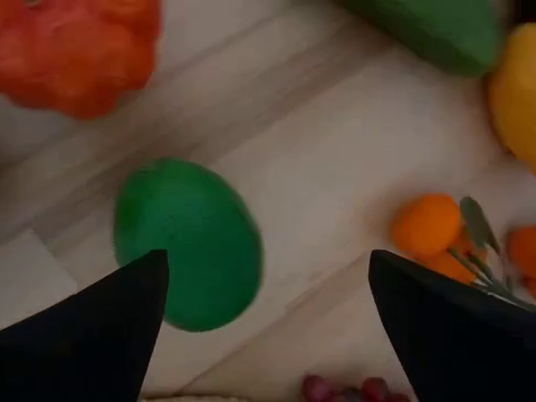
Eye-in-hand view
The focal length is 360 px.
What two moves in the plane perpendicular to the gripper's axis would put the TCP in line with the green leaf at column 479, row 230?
You'd move 13.9 cm to the right and 3.7 cm down.
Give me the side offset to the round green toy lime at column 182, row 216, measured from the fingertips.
About 3.4 cm to the left.
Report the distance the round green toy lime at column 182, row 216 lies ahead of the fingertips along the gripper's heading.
That'd be 4.2 cm.
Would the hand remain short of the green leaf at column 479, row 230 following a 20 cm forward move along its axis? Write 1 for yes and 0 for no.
0
